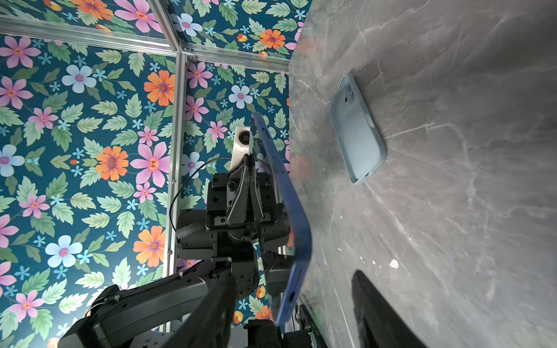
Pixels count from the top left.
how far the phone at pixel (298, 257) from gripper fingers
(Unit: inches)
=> 0.9
